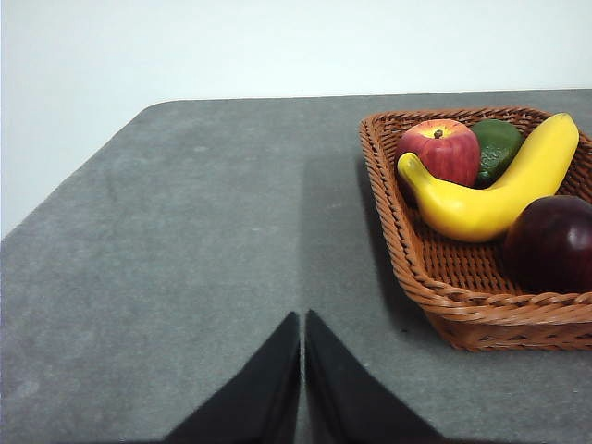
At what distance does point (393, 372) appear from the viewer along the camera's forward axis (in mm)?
245

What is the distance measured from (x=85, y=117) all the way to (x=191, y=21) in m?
0.251

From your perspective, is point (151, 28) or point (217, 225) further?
point (151, 28)

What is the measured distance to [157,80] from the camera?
687 millimetres

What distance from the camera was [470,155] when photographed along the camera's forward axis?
337mm

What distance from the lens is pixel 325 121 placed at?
602mm

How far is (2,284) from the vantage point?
32.3 centimetres

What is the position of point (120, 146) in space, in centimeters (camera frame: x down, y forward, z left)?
(-9.9, 55.1, 23.8)

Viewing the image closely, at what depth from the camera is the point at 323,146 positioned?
1.724 ft

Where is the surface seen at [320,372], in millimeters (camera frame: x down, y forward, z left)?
(31, 88, -4)

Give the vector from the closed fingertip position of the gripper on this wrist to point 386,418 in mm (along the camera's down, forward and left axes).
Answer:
(4, -52, -13)

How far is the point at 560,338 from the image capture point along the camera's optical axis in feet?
0.777

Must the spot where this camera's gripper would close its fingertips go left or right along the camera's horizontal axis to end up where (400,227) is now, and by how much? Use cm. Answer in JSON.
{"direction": "right", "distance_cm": 5.9}

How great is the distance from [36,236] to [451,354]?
0.357 m

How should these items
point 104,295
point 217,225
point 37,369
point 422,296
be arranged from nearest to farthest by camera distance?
point 422,296 → point 37,369 → point 104,295 → point 217,225

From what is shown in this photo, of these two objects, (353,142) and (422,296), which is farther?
(353,142)

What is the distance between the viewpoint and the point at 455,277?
0.295m

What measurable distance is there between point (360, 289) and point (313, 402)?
20.1 centimetres

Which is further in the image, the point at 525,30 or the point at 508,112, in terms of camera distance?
the point at 525,30

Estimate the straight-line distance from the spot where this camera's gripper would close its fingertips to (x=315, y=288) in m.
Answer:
0.185

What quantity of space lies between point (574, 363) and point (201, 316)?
232 mm

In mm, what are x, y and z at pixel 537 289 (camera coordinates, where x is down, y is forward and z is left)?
(42, 260, -144)

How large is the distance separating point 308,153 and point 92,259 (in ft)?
0.881

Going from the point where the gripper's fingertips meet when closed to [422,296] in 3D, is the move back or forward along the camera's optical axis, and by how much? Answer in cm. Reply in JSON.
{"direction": "forward", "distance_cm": 8.8}

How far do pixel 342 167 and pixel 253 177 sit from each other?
0.100 meters

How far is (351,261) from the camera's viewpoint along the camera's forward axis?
0.332 m

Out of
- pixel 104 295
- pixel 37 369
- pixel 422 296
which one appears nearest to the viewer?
pixel 422 296
